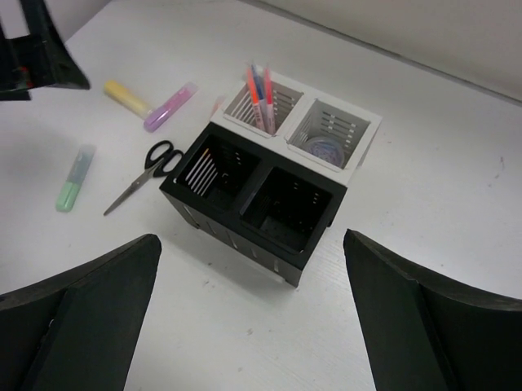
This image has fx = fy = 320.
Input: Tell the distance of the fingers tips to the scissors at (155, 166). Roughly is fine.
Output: 16 inches
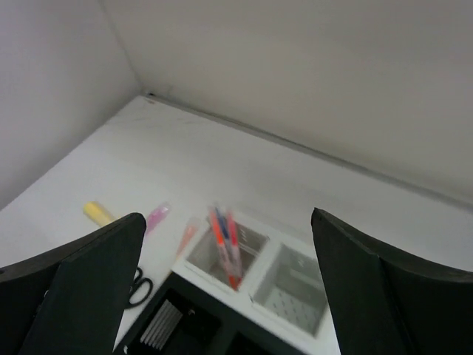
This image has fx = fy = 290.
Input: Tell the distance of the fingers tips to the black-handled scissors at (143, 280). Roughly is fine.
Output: 15 inches
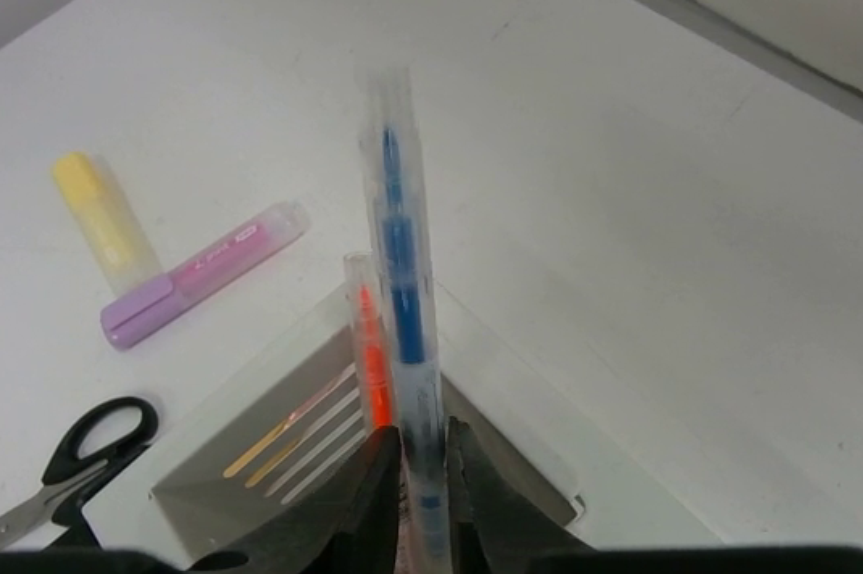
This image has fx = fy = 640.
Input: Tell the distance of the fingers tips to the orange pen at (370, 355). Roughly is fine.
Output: 1 inch
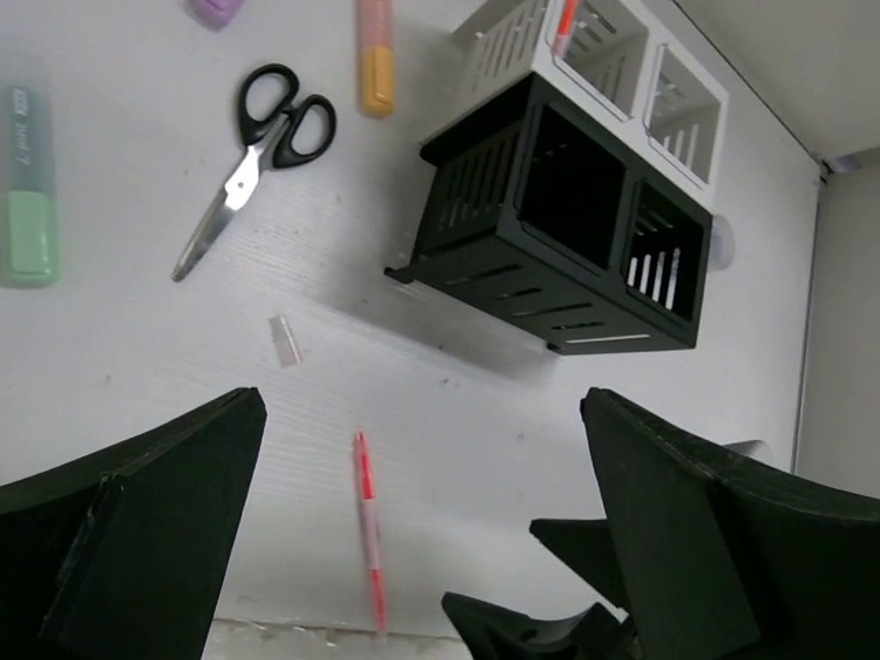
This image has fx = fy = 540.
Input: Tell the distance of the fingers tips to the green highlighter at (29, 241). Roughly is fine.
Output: 9 inches
